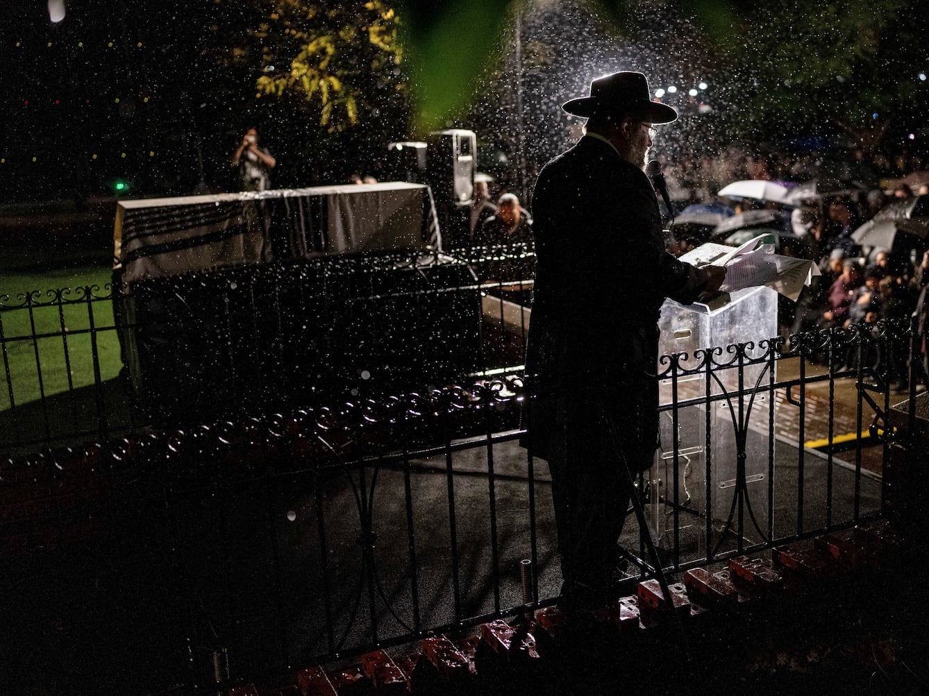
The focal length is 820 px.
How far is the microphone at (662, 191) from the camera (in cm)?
378.9
